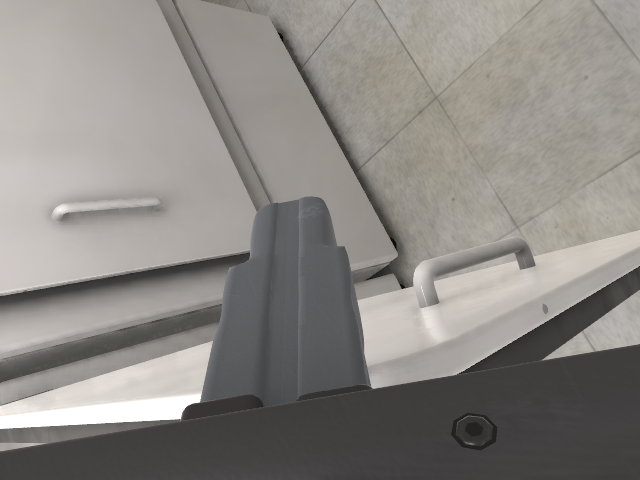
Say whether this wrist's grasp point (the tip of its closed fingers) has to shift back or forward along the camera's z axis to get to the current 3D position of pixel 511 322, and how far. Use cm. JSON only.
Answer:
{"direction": "forward", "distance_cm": 3.2}

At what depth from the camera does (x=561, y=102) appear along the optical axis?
2.988 feet

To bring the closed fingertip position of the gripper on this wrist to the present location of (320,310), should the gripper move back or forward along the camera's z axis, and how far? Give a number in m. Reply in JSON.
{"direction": "back", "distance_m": 0.051}

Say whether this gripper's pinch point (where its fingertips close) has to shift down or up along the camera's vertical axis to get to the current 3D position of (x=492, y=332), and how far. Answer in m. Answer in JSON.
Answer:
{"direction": "down", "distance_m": 0.033}

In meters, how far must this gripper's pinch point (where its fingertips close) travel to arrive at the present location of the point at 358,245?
0.919

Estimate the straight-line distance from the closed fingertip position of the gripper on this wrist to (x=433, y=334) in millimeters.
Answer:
64

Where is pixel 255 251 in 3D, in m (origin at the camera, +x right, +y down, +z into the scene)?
(-0.015, 0.003, 0.127)

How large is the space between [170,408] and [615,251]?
273 millimetres

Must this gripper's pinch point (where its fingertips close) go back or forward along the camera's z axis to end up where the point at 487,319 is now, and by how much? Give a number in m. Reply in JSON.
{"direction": "forward", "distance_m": 0.030}

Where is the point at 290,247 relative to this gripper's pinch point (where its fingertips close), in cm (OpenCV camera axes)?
(0.0, 0.4, -2.7)

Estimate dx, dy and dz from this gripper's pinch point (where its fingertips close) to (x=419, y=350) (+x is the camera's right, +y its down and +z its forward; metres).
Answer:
(0.036, 0.035, 0.004)

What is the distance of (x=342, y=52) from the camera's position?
1223 mm

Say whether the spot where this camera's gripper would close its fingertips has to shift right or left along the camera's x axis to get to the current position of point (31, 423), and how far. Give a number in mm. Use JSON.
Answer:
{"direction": "left", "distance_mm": 182}

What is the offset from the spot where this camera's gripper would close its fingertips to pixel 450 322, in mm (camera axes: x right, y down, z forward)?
(56, 34, 50)

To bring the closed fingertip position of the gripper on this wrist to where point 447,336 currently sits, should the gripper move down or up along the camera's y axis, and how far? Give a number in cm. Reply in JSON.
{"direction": "down", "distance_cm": 3.3}

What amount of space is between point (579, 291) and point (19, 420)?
361 millimetres

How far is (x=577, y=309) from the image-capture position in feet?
0.774

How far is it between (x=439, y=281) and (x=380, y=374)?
0.489 metres

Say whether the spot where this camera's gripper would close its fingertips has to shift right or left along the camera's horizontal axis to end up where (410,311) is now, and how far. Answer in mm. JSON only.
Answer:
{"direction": "right", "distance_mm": 58}

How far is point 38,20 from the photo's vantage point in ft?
2.740
